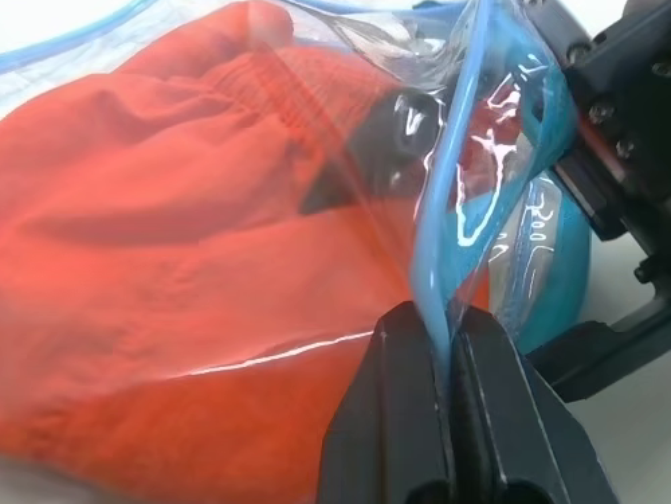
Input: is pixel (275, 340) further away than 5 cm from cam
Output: yep
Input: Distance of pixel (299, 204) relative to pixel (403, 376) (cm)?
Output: 8.2 cm
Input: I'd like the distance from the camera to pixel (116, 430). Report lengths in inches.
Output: 4.8 in
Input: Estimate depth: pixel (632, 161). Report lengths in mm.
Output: 121 mm
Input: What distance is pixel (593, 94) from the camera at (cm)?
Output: 11.7 cm
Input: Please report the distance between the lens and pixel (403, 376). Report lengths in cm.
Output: 6.6 cm
